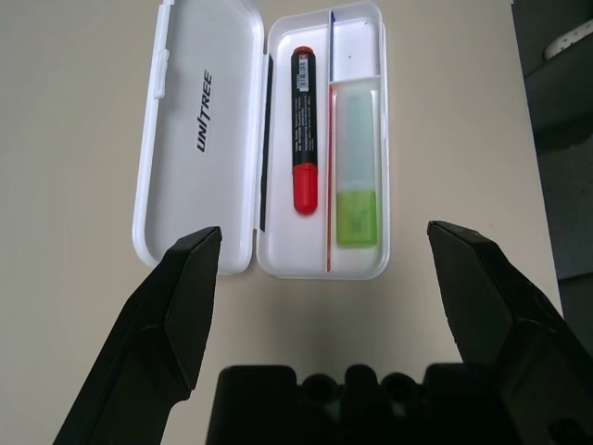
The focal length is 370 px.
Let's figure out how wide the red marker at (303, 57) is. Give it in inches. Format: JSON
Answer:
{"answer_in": 0.6}
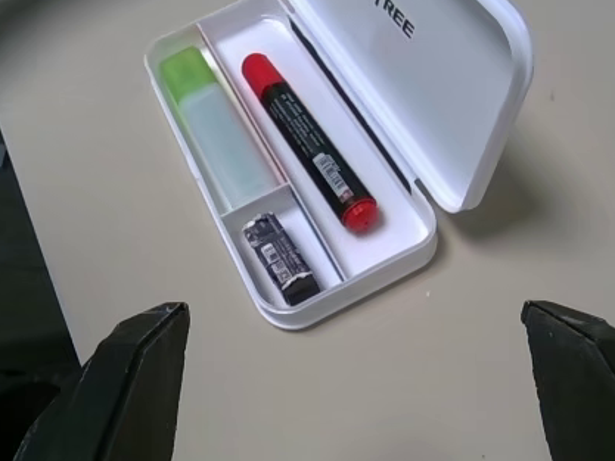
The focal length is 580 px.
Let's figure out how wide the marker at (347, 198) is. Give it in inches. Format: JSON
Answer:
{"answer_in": 0.7}
